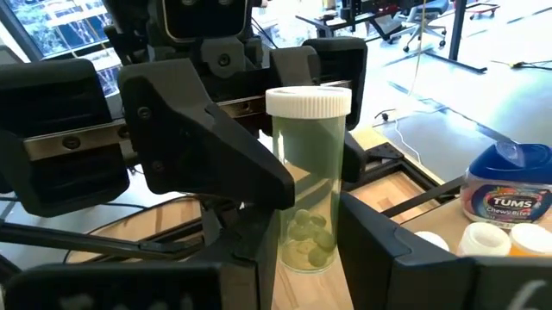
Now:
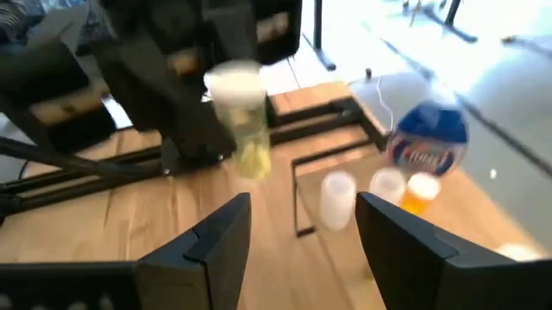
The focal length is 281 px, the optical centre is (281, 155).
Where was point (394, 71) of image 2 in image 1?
[409, 112]
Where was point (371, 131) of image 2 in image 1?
[419, 178]
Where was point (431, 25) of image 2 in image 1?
[436, 63]
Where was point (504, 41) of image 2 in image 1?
[513, 68]
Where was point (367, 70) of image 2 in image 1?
[384, 115]
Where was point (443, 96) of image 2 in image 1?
[467, 129]
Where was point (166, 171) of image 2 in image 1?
[209, 244]
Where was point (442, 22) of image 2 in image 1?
[446, 59]
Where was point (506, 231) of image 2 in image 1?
out of view
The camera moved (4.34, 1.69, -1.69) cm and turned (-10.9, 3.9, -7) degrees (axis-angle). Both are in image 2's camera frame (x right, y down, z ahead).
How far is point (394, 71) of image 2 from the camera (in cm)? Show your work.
In image 1: (409, 112)
Lens distortion: small
Corrected for the turn = (409, 112) rotated by (10.9, -3.9, 7) degrees = (399, 73)
Disparity in x = 399 − 394 = 5 px, too small to triangulate
Depth ≈ 230.0 cm
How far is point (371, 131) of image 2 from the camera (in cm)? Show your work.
In image 1: (419, 178)
Lens distortion: small
Corrected for the turn = (419, 178) rotated by (10.9, -3.9, 7) degrees = (395, 140)
Disparity in x = 395 − 371 = 24 px
Pixels from centre = 395 − 281 = 114 px
Depth = (focal length × move right − pixels from centre × move ahead) / disparity = (281 × 4.34 − 114 × (-1.69)) / 24 = (1219.54 − (-192.66)) / 24 = 1412.2 / 24 = 58.8 cm
